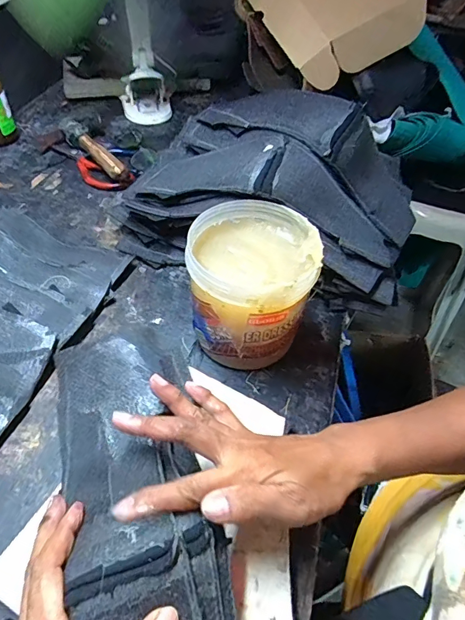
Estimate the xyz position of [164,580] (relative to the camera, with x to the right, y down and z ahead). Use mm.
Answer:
(-38, 148, 231)

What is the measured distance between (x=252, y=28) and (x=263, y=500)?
0.830m

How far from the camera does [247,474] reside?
272mm

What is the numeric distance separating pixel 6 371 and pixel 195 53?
26.56 inches

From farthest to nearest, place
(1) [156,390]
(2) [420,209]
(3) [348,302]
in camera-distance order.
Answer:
(2) [420,209], (3) [348,302], (1) [156,390]

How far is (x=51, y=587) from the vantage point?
0.226 m

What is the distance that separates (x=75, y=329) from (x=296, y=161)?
0.304 m

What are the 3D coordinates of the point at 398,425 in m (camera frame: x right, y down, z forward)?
(0.129, 0.089, 0.329)

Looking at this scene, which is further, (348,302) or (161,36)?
(161,36)

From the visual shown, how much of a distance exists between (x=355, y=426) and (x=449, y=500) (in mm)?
133

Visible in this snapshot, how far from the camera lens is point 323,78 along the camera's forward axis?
755mm

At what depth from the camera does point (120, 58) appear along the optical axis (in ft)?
2.481

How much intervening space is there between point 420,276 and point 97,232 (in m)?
1.257

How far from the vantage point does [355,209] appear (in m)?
0.520

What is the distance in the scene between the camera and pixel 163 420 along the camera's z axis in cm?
29.0

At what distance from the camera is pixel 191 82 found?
2.695ft

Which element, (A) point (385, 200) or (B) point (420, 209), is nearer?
(A) point (385, 200)

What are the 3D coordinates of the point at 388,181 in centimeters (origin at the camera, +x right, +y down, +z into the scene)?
(21.6, -17.9, 58.5)

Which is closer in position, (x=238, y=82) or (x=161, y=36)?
(x=161, y=36)

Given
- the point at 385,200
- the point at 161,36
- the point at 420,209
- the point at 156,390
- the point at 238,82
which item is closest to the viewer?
the point at 156,390

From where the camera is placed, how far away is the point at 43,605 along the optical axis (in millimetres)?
220

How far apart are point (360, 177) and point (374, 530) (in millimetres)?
412

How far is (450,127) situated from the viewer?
89.7cm
